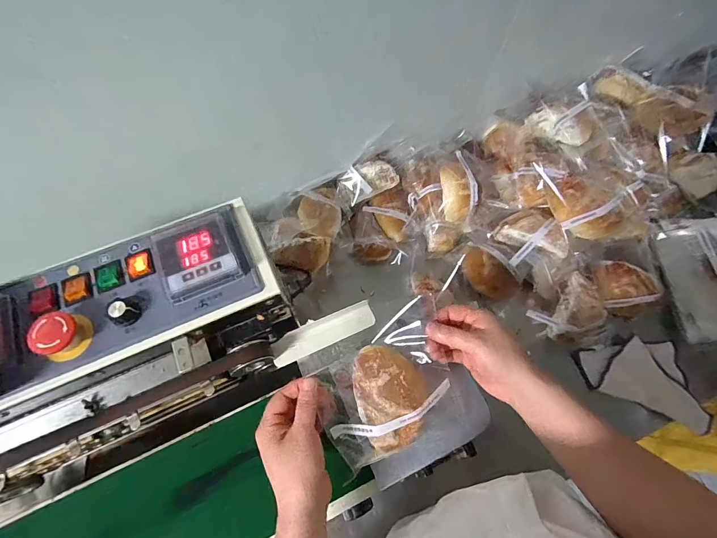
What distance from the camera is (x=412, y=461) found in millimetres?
409

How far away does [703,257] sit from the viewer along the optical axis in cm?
60.9

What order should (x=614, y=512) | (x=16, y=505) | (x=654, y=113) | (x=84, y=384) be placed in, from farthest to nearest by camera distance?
(x=654, y=113) → (x=16, y=505) → (x=84, y=384) → (x=614, y=512)

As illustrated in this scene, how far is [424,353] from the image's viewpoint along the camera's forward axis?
382 mm

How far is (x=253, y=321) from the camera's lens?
0.39m

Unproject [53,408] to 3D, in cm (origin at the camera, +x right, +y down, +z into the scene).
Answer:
(-30.3, 13.8, 35.1)

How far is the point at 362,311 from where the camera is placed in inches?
17.58

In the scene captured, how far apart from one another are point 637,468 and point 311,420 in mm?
293

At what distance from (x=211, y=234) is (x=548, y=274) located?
50.2 cm

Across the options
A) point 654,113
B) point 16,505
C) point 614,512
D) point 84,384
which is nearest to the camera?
point 614,512

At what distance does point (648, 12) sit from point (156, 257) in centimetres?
150.9

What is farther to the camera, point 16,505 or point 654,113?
point 654,113

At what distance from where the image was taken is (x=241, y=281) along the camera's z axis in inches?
14.45

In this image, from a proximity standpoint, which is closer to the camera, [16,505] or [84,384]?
[84,384]

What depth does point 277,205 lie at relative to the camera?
628 millimetres

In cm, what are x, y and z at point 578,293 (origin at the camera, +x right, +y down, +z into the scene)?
(34.9, 3.9, 56.0)

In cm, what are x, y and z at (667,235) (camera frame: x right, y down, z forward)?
(56.4, -6.0, 64.5)

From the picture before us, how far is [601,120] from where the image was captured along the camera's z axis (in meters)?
0.65

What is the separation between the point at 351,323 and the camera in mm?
444

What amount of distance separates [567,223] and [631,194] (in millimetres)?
131

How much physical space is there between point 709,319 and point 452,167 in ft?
1.61

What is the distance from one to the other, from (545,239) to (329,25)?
591mm

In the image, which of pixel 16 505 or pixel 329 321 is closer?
pixel 329 321
